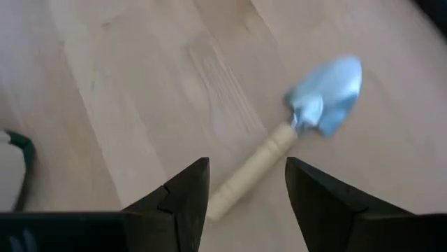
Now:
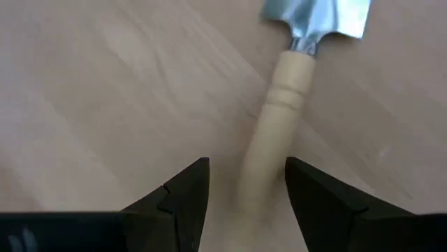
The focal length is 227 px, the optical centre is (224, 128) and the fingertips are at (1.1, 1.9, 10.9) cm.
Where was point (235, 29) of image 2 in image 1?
[261, 100]
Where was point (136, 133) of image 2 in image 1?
[183, 144]
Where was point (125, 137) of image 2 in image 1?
[175, 145]
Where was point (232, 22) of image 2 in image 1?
[261, 96]
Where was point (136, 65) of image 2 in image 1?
[196, 105]
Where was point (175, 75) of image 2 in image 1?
[217, 117]
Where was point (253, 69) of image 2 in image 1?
[262, 125]
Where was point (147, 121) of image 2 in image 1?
[191, 139]
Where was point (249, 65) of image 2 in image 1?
[261, 122]
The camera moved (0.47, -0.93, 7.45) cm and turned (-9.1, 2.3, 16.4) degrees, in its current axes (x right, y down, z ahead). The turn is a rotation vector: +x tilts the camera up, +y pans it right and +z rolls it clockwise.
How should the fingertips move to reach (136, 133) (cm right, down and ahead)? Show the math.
In image 1: (183, 144)
Lens distortion: small
With the camera's turn undone = (183, 144) rotated by (9.1, -2.3, -16.4) degrees = (175, 121)
Parallax in x = 175 − 136 = 39 px
Pixels from centre = 175 − 224 = -49 px
Depth = (focal length × move right − pixels from centre × move ahead) / parallax = (227 × 0.47 − (-49) × 7.45) / 39 = (106.69 − (-365.05)) / 39 = 471.74 / 39 = 12.1 cm
Right of the camera = (x − centre x) × depth / focal length = (136 − 224) × 12.1 / 227 = -4.7 cm
Down from the camera = (y − centre y) × depth / focal length = (133 − 128) × 12.1 / 227 = 0.3 cm
From the fingertips = (right, down, depth) − fingertips = (-4.7, 0.3, 12.1) − (1.1, 1.9, 10.9) = (-5.8, -1.6, 1.2) cm
Between the fingers? no
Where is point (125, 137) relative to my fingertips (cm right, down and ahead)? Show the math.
In image 1: (175, 145)
Lens distortion: small
With the camera's turn undone = (175, 145) rotated by (9.1, -2.3, -16.4) degrees = (167, 124)
Parallax in x = 167 − 125 = 42 px
Pixels from centre = 167 − 224 = -57 px
Depth = (focal length × move right − pixels from centre × move ahead) / parallax = (227 × 0.47 − (-57) × 7.45) / 42 = (106.69 − (-424.65)) / 42 = 531.34 / 42 = 12.7 cm
Right of the camera = (x − centre x) × depth / focal length = (125 − 224) × 12.7 / 227 = -5.5 cm
Down from the camera = (y − centre y) × depth / focal length = (137 − 128) × 12.7 / 227 = 0.5 cm
From the fingertips = (right, down, depth) − fingertips = (-5.5, 0.5, 12.7) − (1.1, 1.9, 10.9) = (-6.6, -1.4, 1.8) cm
Between the fingers? no
